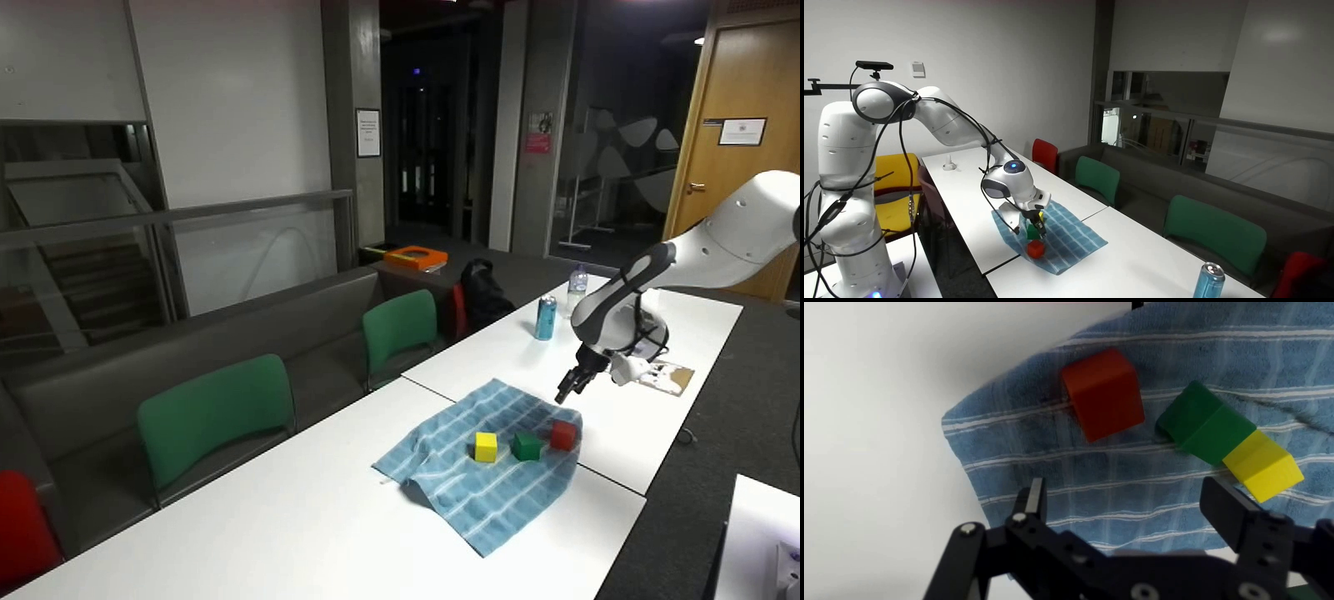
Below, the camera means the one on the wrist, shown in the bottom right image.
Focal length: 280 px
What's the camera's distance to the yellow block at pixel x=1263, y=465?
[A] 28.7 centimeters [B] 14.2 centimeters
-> [A]
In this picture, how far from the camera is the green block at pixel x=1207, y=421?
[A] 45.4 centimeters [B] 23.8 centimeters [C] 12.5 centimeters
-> [B]
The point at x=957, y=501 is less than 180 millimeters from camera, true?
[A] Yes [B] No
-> [B]
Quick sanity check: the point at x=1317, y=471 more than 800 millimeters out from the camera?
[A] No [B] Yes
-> [A]
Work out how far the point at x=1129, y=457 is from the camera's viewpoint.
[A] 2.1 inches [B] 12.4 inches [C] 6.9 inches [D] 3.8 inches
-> [B]
